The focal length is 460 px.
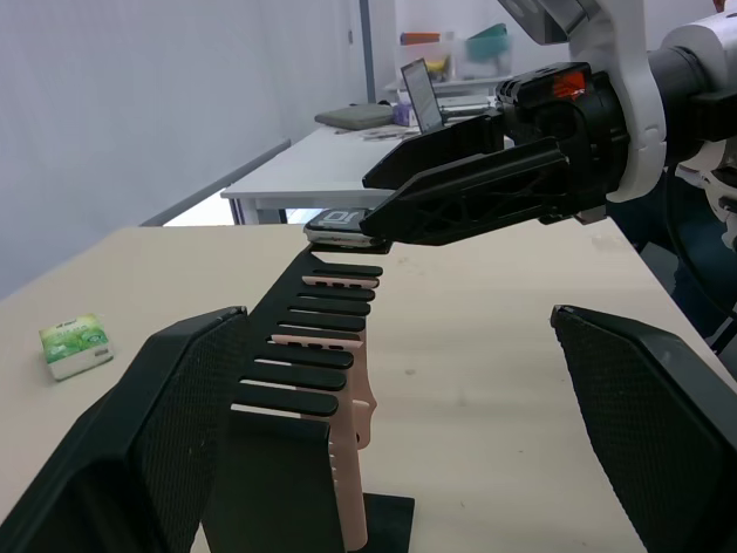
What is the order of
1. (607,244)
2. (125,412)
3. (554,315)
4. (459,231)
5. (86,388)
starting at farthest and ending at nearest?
(607,244), (86,388), (459,231), (554,315), (125,412)

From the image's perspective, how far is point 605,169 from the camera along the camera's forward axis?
0.177 meters

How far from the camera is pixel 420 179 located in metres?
0.162

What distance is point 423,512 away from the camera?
0.927 feet

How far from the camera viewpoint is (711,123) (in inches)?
6.96

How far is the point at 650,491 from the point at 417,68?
3.912 ft

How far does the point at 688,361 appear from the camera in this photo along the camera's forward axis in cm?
6.9

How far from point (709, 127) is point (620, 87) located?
4.2cm

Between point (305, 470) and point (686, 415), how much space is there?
0.099 metres

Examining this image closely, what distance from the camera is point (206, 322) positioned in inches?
3.30

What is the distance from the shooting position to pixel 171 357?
70 millimetres

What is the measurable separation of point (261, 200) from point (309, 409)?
99.3 cm

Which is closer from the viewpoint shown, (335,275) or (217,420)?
(217,420)

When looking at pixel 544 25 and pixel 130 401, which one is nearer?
pixel 130 401

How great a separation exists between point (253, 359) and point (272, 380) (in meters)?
0.013

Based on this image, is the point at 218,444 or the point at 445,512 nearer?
the point at 218,444

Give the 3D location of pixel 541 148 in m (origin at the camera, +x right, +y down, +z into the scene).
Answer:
(0.060, -0.044, 0.158)

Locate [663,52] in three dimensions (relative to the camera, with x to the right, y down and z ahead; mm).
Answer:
(124, -94, 191)

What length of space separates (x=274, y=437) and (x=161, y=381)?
0.226 ft

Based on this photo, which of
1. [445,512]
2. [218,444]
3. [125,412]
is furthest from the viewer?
[445,512]

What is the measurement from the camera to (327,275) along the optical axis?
17.4 centimetres

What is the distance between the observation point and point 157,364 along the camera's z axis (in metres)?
0.069

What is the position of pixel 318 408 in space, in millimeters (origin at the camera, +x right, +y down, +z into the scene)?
(-14, 37, 130)
